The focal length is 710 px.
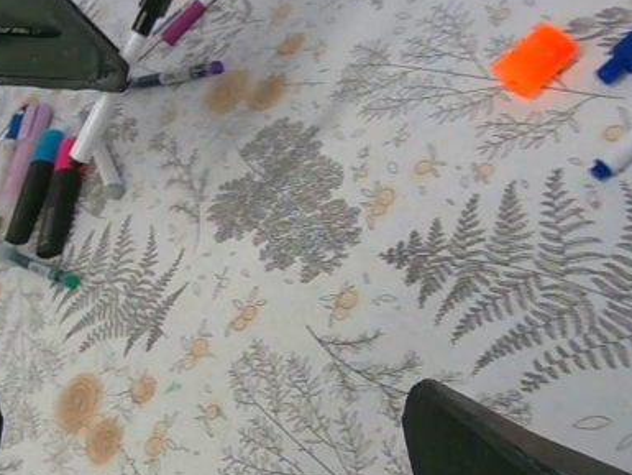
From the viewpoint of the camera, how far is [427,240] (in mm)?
360

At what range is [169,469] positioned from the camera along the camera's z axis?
36.8 cm

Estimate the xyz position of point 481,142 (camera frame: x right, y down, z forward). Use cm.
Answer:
(8.0, -4.6, 37.4)

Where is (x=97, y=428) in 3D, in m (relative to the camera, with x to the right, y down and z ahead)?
(-0.132, 0.116, 0.410)

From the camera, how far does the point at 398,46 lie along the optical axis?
442mm

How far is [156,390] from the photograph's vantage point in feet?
1.318

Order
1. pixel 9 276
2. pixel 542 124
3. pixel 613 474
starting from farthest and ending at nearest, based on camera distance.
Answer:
1. pixel 9 276
2. pixel 542 124
3. pixel 613 474

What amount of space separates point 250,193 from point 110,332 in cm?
12.8

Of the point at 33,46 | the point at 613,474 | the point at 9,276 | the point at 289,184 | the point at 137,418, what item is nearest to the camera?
the point at 613,474

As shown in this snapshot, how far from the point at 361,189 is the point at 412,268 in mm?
63

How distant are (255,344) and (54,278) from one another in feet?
0.668

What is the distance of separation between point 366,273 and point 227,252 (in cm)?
10.0

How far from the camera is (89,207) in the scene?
533mm

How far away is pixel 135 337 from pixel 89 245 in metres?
0.109

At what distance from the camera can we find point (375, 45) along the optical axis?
453 millimetres

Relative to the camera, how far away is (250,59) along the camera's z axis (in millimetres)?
516

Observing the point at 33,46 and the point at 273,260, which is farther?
the point at 273,260

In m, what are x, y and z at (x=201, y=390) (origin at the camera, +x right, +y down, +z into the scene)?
(-0.064, 0.085, 0.384)

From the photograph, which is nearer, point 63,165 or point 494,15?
point 494,15

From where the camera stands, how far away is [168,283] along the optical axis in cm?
44.2

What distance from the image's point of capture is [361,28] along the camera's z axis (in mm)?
468

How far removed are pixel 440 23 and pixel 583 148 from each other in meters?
0.130

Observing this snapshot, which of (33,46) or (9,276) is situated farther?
(9,276)
